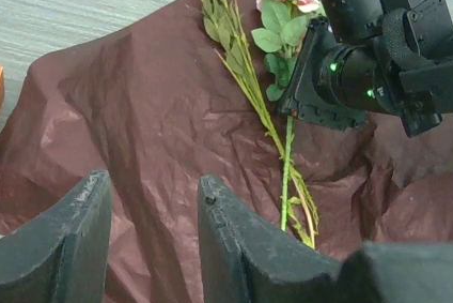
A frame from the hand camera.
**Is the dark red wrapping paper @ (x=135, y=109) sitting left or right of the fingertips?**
Should be left.

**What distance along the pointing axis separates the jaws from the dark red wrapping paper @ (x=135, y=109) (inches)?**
9 inches more.

